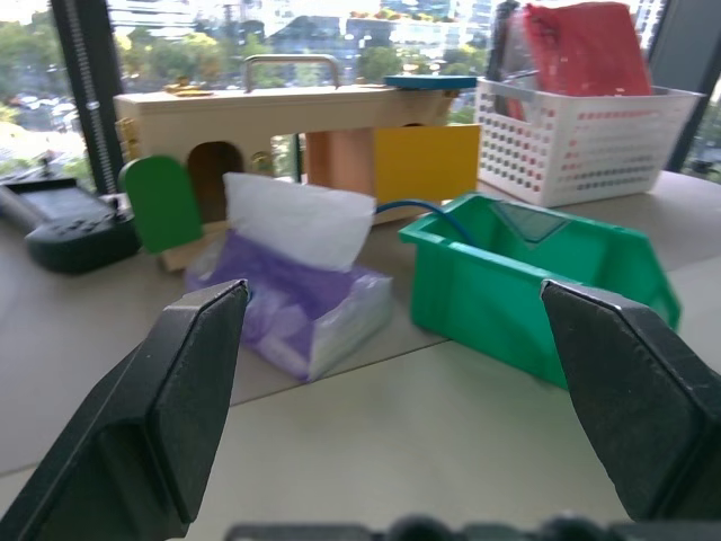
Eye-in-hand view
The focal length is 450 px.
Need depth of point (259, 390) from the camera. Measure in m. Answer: 0.279 m.
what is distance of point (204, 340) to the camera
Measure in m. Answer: 0.077 m.
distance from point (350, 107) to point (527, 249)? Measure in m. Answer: 0.210 m.
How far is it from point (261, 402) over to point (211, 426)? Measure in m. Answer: 0.201 m.
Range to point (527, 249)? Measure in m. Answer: 0.368 m.
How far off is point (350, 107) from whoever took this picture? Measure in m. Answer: 0.422 m.
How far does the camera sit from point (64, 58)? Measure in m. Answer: 0.770 m.
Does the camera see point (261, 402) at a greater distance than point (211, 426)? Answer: Yes.
